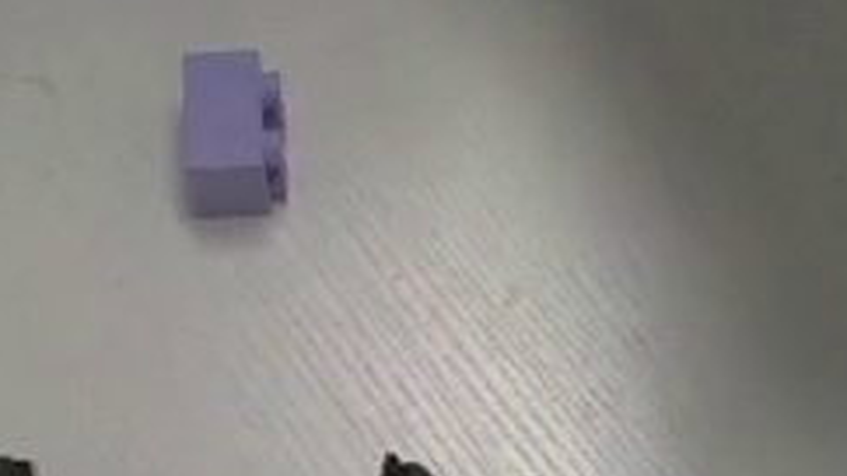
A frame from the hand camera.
**Question:** How wide is the pale purple brick, so I know how far to open the claw in cm? Digits only.
**Answer:** 2.6

**Question:** So how long's the pale purple brick in cm? Digits only.
**Answer:** 4.1

**Question:** How much distance separates the camera from the pale purple brick in cm? Digits only.
**Answer:** 33.5

